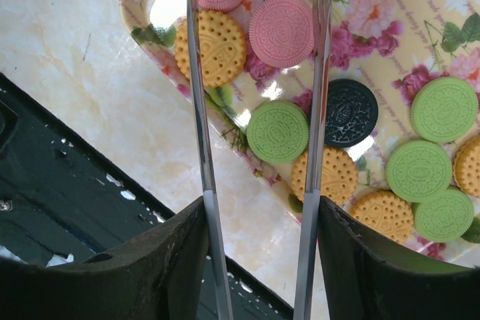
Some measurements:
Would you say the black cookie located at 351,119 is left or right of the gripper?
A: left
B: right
B
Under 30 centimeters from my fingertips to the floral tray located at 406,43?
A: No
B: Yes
B
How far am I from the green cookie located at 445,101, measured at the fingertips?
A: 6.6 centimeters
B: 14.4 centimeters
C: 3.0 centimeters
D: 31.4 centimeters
B
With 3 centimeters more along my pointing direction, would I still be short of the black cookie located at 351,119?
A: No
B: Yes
B
